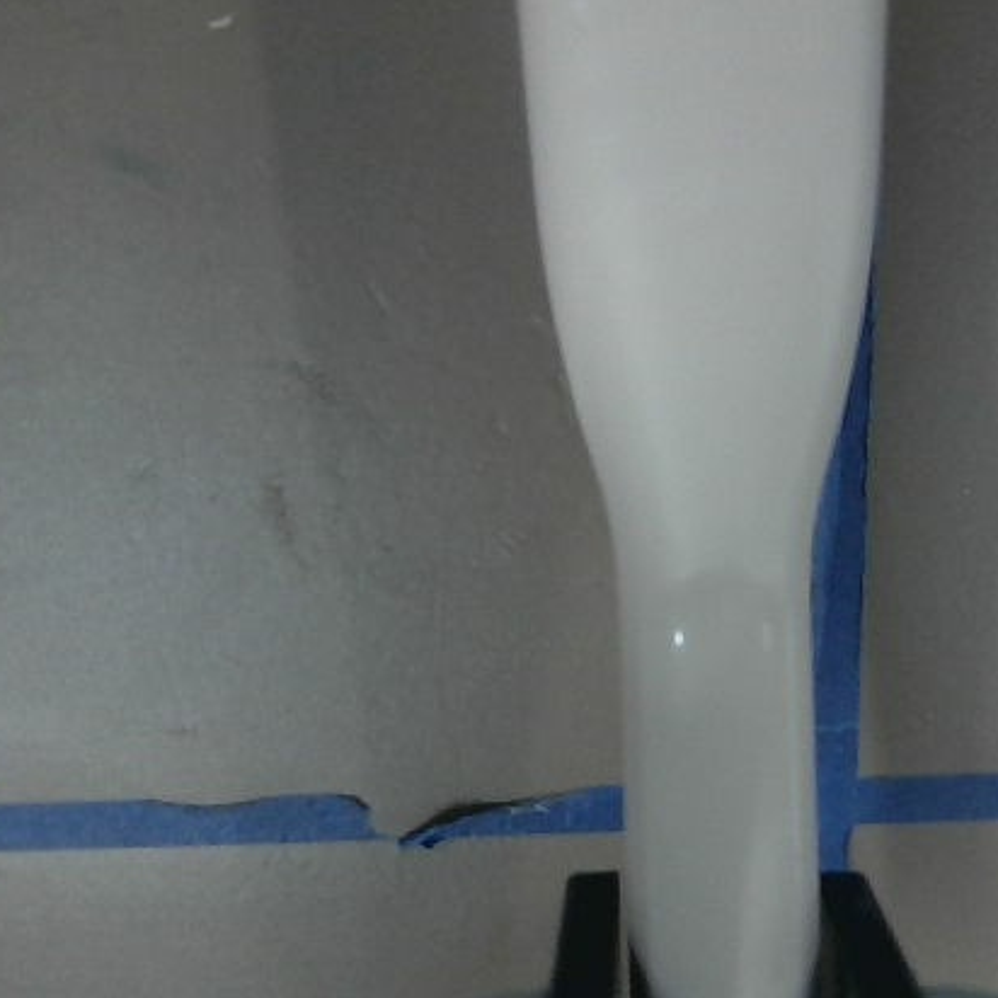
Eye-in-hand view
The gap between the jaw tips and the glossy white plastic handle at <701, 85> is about 114 mm.
